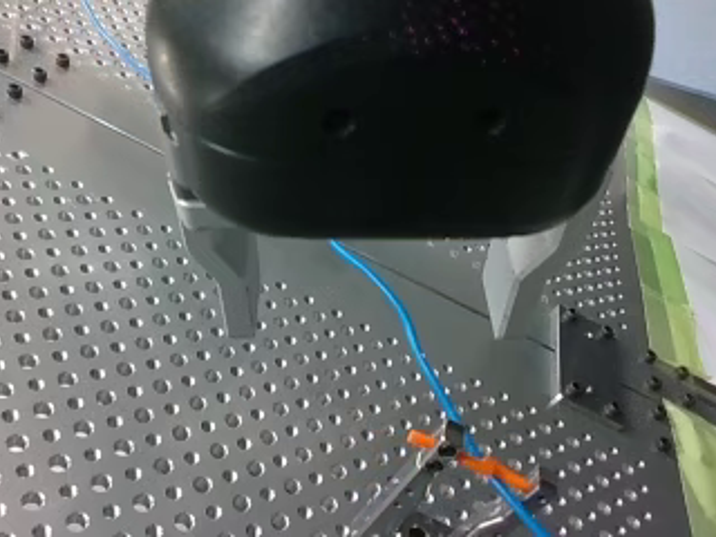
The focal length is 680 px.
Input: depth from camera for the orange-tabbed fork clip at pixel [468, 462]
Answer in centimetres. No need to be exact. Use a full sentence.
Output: The estimated depth of the orange-tabbed fork clip at pixel [468, 462] from the camera is 17cm.
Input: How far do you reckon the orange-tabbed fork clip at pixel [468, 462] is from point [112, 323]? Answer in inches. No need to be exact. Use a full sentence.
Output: In the real scene, the orange-tabbed fork clip at pixel [468, 462] and point [112, 323] are separated by 10in, point to point.
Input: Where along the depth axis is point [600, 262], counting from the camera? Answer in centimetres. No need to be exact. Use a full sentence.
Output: From where the picture was taken, point [600, 262] is about 62cm away.
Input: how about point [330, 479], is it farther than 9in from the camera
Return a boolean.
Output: true
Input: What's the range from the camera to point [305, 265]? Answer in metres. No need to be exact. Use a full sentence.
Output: Point [305, 265] appears at a camera distance of 0.45m.
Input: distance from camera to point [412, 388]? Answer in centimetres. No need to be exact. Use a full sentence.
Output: The distance from the camera to point [412, 388] is 41cm.
